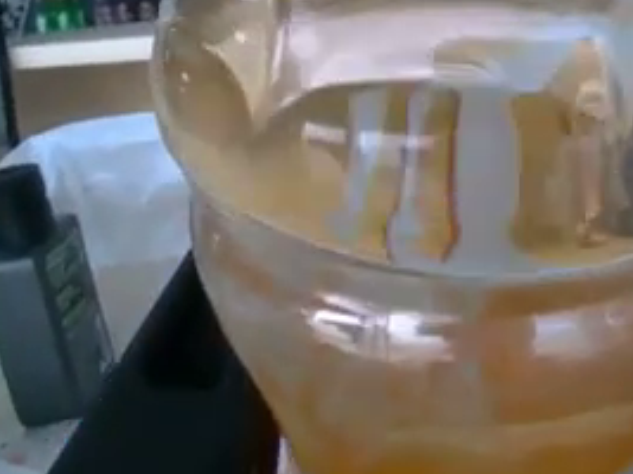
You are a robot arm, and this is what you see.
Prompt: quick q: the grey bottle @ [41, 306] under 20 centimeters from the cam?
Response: nope

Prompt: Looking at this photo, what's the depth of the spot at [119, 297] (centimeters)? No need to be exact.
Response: 51 centimeters

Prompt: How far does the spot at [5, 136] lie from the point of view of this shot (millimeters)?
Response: 687 millimeters

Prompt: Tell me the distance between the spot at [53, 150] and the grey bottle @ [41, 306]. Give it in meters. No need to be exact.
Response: 0.12 meters

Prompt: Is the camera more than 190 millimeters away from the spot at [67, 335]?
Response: yep

